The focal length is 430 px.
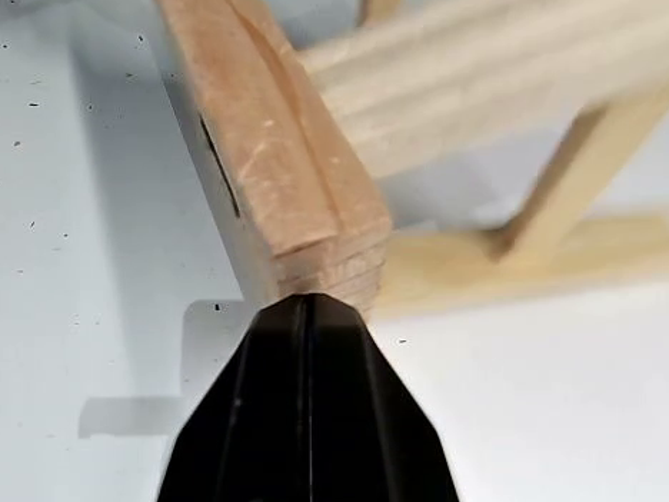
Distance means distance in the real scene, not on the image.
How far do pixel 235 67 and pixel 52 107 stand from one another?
0.245 meters

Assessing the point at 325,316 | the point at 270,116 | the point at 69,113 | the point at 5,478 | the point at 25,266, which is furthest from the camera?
the point at 69,113

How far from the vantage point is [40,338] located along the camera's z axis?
20.3 cm

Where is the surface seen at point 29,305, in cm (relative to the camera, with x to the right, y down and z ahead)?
(-15.4, 2.7, 21.3)

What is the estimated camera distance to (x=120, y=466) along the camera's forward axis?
175mm

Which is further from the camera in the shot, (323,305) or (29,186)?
(29,186)

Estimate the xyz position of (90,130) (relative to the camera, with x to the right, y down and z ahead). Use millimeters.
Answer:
(-160, -79, 287)

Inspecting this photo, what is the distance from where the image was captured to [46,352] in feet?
0.654

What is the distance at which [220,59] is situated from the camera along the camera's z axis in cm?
12.2

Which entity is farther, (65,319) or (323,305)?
(65,319)

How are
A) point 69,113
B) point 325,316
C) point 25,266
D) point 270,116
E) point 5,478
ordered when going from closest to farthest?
point 325,316, point 270,116, point 5,478, point 25,266, point 69,113

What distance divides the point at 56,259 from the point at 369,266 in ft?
0.663

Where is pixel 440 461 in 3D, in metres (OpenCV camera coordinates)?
(0.015, 0.030, 0.060)

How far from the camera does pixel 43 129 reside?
0.283m

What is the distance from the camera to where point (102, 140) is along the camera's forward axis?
28.3cm

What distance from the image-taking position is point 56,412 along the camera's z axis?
184mm

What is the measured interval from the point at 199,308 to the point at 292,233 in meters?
0.148

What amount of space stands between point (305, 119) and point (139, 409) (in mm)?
154

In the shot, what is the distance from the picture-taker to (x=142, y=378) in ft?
0.646

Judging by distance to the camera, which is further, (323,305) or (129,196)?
(129,196)

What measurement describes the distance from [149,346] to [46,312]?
0.056 meters

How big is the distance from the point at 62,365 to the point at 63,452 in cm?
4.1

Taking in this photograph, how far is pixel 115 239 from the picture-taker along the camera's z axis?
240 mm
